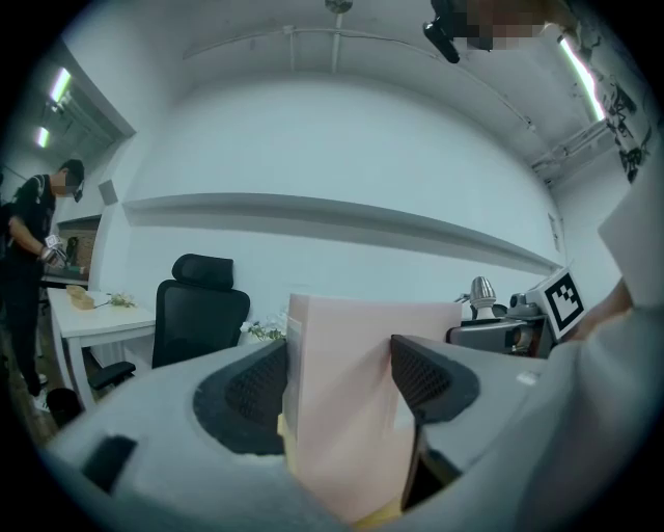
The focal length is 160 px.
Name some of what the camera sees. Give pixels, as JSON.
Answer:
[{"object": "pink box", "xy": [347, 400]}]

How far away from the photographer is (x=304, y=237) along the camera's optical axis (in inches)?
33.25

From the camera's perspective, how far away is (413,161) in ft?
2.688

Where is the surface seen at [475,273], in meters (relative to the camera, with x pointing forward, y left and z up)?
(0.924, -1.025, -0.073)

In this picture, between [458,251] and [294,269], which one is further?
[458,251]

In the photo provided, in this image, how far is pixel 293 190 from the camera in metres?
0.713

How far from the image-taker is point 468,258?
0.934m

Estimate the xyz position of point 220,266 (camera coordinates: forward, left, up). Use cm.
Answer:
(70.0, 59.2, -1.4)

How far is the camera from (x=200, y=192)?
66.5 cm

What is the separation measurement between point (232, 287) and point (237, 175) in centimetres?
61.2

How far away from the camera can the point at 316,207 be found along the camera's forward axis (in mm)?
803

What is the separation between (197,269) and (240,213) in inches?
15.68

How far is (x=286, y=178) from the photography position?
721mm

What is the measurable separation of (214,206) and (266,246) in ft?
1.495

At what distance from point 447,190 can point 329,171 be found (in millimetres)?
740

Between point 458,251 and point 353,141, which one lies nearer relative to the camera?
point 353,141

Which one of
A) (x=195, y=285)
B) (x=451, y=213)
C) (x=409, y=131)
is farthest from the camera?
(x=409, y=131)

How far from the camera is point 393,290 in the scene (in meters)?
0.849
